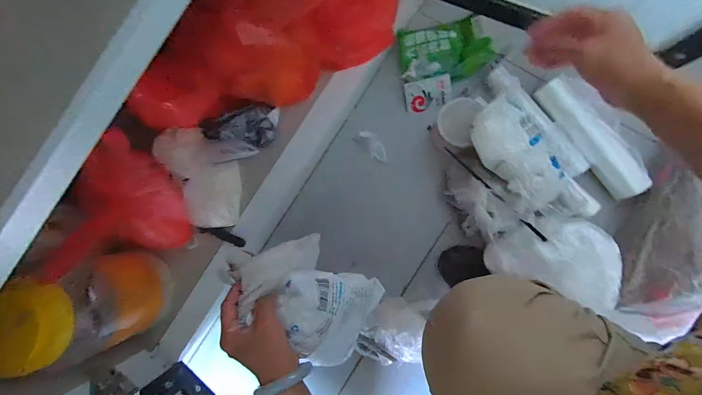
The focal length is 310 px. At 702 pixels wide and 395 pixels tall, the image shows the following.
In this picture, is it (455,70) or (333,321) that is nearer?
(333,321)

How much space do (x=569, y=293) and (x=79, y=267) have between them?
29.95 inches

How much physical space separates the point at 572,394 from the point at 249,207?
537 mm

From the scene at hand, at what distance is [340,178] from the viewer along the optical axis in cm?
65.8

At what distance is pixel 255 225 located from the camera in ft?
1.969

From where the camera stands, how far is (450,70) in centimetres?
61.6

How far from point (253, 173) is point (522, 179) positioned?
1.595ft

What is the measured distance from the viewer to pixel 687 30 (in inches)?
17.06

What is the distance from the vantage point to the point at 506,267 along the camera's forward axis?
0.542 metres

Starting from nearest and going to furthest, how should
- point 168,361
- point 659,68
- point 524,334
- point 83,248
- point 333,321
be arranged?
point 524,334, point 659,68, point 333,321, point 83,248, point 168,361

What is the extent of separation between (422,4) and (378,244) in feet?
1.695

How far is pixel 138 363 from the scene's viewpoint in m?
0.539

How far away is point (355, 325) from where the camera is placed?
0.483m

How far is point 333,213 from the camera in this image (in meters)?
0.657

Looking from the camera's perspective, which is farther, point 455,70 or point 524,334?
point 455,70

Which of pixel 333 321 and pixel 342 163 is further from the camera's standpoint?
pixel 342 163

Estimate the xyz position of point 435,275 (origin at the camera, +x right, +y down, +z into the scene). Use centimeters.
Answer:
(17.0, 15.7, 61.2)

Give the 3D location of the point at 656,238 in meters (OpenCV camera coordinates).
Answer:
(0.525, 0.070, 0.525)

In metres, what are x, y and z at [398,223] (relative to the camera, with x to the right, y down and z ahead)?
(0.100, 0.054, 0.641)

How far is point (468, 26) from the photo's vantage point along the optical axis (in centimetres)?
62.3

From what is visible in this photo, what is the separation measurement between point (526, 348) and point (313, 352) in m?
0.266

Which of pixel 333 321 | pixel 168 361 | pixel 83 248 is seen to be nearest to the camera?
pixel 333 321

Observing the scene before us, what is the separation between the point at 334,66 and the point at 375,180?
0.237 m
